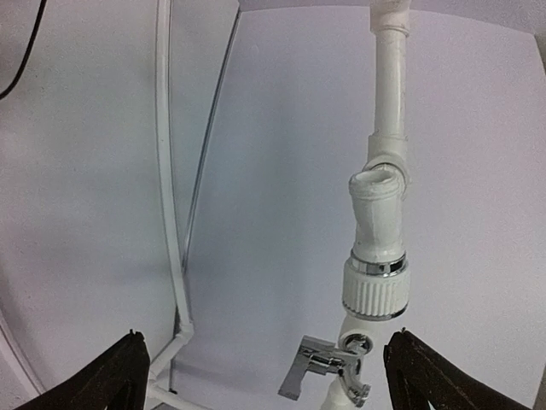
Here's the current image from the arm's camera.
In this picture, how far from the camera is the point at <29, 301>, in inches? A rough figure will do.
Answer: 11 in
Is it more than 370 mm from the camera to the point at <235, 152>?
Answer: yes
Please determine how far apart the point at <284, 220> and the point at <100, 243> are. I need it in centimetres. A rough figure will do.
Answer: 39 cm
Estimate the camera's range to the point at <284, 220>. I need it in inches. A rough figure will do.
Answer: 26 in
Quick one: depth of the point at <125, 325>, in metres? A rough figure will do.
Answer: 0.48 m
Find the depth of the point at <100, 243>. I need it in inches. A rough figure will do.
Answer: 16 in
